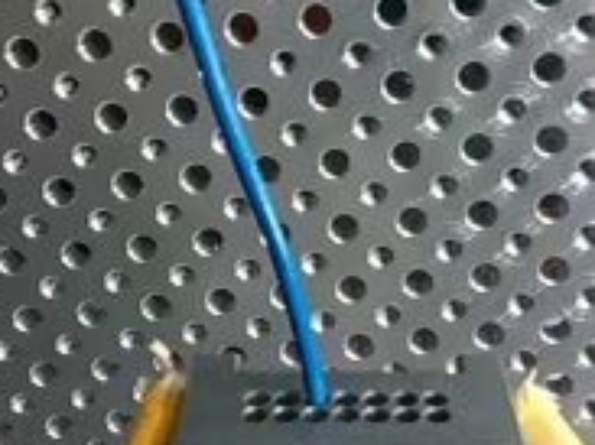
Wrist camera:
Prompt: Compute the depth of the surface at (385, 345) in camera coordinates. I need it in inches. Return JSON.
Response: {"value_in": 11.8}

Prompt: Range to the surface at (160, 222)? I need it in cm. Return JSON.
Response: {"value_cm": 28.9}

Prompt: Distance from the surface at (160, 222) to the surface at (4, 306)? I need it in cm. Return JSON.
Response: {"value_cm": 5.8}

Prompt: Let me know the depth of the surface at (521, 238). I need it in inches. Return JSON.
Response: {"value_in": 11.3}

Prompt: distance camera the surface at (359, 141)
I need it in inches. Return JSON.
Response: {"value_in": 10.8}

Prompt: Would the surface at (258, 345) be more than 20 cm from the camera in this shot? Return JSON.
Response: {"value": true}

